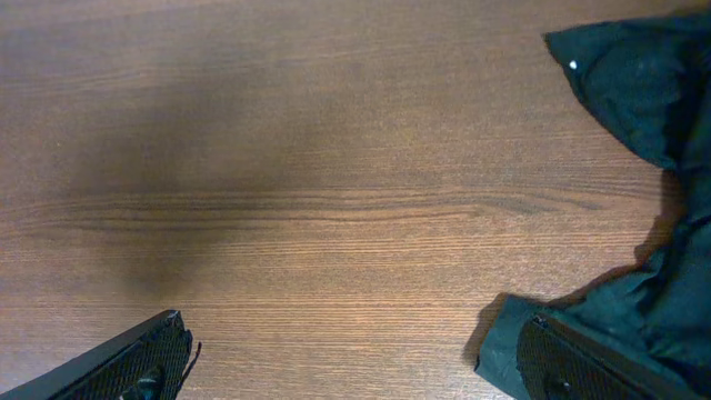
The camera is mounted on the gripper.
[request] Need the farther of the point at [704, 236] and the point at [118, 345] from the camera.
[reply] the point at [704, 236]
[request] What's the depth to the point at [180, 207] in centimetres?
[reply] 34.4 cm
[request] Work out how far the navy cloth at [656, 89] is from the camera's viewpoint. Report lengths in centimetres.
[reply] 31.0 cm
[request] In this picture, how far from the camera is the point at [421, 241] in centimetres?
[reply] 30.4 cm
